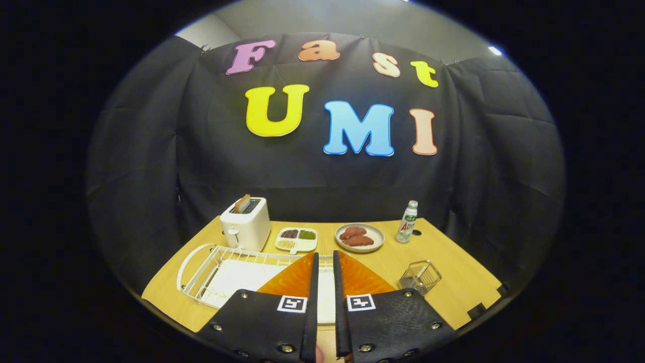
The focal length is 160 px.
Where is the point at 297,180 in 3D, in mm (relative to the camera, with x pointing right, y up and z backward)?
(-146, 42, -804)

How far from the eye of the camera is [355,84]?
2.305 feet

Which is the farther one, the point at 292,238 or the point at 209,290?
the point at 292,238

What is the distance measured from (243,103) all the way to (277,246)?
81.0cm

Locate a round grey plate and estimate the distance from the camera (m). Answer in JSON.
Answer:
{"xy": [360, 237], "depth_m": 0.646}

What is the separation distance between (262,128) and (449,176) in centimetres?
115.6

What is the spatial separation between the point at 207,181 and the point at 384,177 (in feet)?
3.201

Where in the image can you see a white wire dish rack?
(201,272)

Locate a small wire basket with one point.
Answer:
(419, 276)

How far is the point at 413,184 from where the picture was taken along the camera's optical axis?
2.801ft

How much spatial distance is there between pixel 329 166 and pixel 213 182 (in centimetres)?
64.4

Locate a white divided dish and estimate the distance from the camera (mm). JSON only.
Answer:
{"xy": [297, 238], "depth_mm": 622}

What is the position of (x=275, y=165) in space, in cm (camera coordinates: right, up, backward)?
(-25.2, 12.7, -77.8)

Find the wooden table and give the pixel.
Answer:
(453, 282)

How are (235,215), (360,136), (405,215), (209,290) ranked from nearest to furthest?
(209,290) < (235,215) < (405,215) < (360,136)

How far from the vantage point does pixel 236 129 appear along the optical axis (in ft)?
2.327

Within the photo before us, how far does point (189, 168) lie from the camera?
71.8 cm

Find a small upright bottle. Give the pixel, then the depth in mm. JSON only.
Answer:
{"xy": [407, 222], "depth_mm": 590}

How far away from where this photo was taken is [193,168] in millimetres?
721

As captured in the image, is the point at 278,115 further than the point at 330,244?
Yes

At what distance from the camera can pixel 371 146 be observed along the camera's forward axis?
31.20 inches

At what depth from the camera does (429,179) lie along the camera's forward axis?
2.795 ft

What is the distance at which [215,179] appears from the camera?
2.477ft
